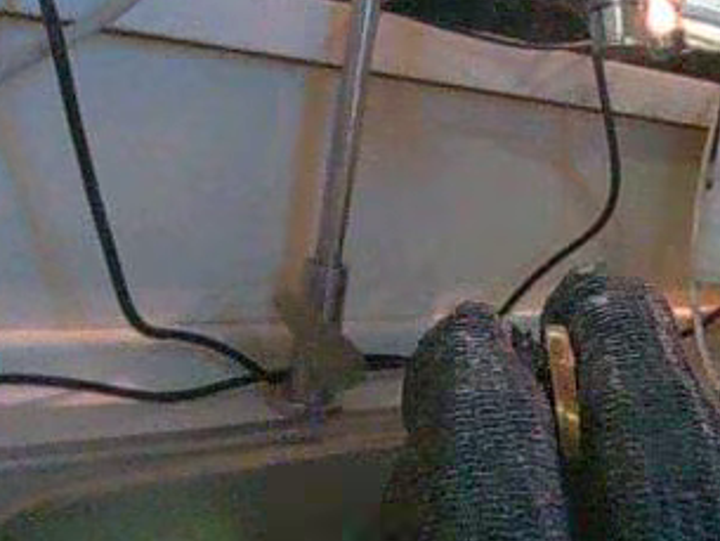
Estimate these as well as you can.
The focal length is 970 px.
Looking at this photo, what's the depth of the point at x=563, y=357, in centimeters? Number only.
8.9
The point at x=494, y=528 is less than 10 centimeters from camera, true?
yes
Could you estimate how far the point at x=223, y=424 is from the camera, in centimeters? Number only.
54.3
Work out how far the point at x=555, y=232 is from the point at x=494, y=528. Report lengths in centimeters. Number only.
68.6
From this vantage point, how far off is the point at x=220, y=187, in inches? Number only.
22.4
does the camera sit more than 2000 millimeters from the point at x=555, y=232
no
